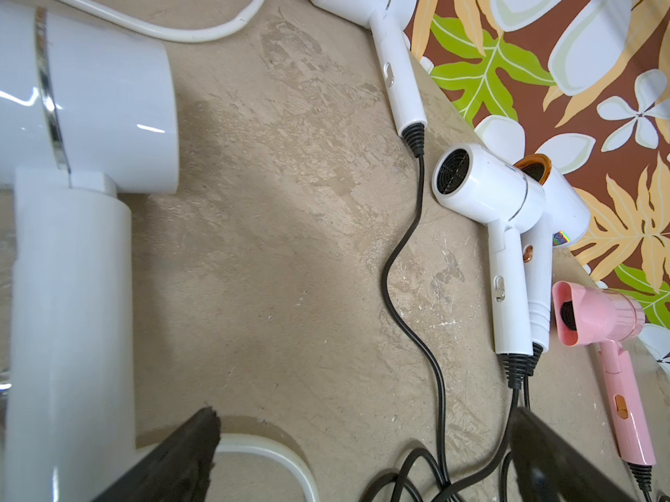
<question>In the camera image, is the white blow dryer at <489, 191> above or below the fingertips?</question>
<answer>above</answer>
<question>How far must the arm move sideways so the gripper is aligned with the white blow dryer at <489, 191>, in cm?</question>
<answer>12.1 centimetres to the right</answer>
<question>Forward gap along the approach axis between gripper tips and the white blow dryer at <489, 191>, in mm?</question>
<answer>about 229 millimetres</answer>
